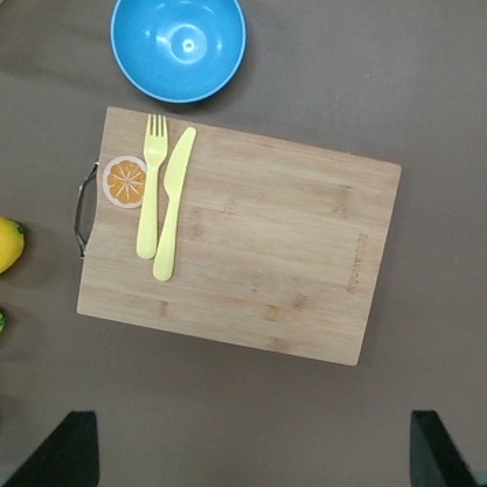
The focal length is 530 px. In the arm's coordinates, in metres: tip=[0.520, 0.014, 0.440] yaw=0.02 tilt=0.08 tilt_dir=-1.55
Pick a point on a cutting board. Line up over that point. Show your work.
Cutting board: pixel (282, 222)
Where the gripper would land: (279, 214)
Error right in the image ≈ 0.003 m
Error up in the image ≈ -0.009 m
Image right, in the arm's axes = (cos(yaw), sin(yaw)) = (cos(0.02), sin(0.02)) = (1.000, 0.020)
Image up, in the arm's axes = (-sin(yaw), cos(yaw)) = (-0.020, 1.000)
Move = error right · image right + error up · image up = 0.003 · (1.000, 0.020) + (-0.009) · (-0.020, 1.000) = (0.003, -0.009) m
New position = tip + move = (0.520, 0.014) + (0.003, -0.009) = (0.523, 0.005) m
Length of the move = √(0.003² + (-0.009)²) = 0.009 m
Already lined up (within 0.02 m)? 0.009 < 0.02, so yes
